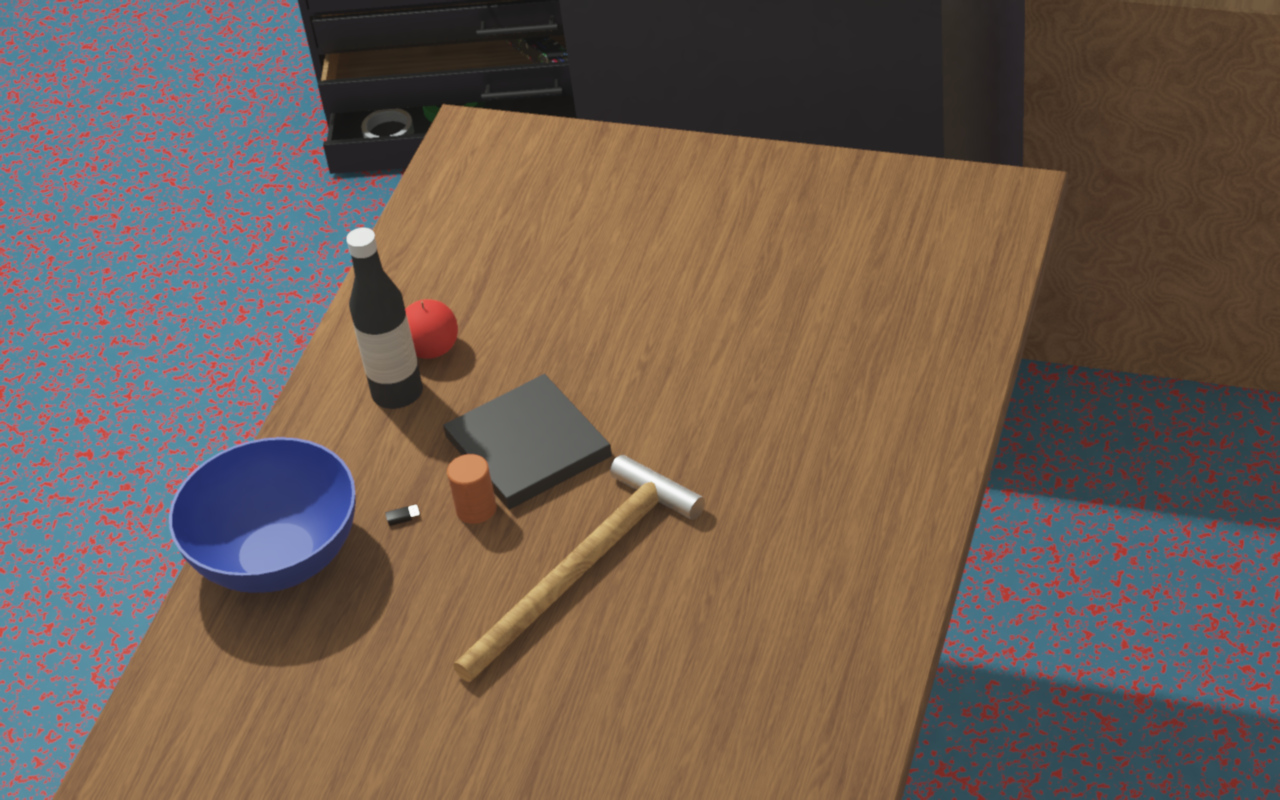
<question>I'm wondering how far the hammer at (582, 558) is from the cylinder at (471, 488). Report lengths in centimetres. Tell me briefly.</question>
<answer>Approximately 15 centimeters.</answer>
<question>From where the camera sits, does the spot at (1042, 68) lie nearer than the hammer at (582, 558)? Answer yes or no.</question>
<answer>No</answer>
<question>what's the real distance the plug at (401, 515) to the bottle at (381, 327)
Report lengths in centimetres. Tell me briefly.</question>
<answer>Looks like 21 centimeters.</answer>
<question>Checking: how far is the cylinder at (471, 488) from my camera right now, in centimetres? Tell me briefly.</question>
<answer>Close to 257 centimeters.</answer>
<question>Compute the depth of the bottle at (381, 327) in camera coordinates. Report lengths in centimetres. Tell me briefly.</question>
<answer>It's roughly 266 centimeters from the lens.</answer>
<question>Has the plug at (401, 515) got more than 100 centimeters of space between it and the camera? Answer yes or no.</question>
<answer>Yes</answer>
